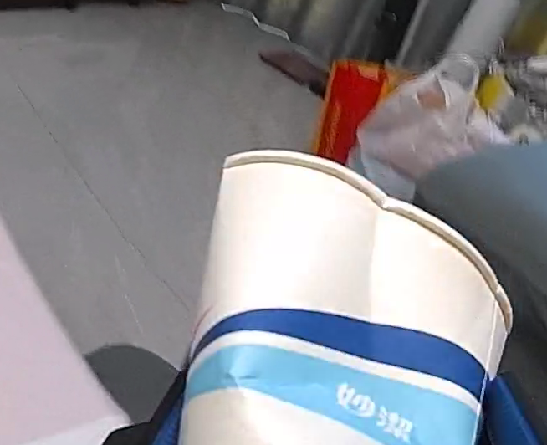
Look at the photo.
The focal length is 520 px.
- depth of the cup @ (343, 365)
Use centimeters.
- Roughly 9.3 centimeters.
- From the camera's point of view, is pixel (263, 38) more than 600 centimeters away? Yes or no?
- no
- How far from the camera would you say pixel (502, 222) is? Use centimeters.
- Looks like 63.8 centimeters.
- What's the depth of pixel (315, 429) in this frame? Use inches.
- It's 3.3 inches away.
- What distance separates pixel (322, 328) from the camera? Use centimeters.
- It's 9.8 centimeters away.
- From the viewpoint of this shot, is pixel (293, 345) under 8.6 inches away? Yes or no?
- yes
